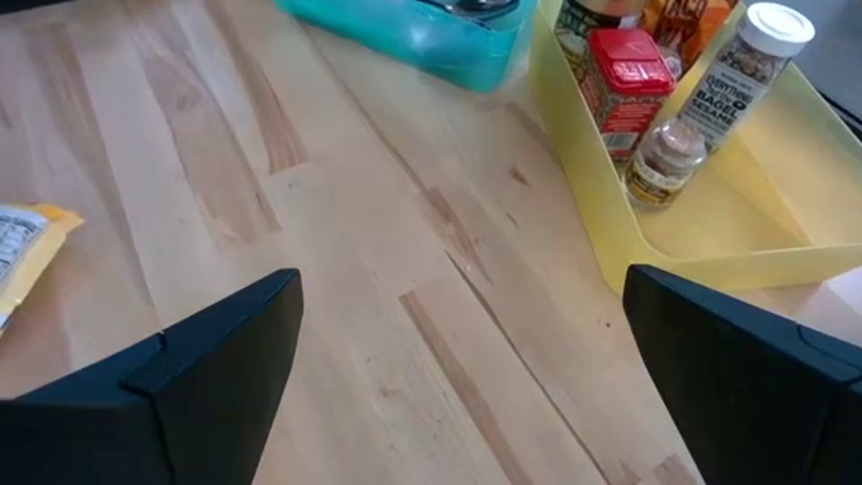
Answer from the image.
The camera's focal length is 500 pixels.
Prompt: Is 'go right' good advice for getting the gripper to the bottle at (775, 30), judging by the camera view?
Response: Yes

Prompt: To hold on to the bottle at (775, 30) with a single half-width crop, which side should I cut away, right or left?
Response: Left

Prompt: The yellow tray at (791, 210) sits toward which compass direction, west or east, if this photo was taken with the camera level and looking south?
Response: West

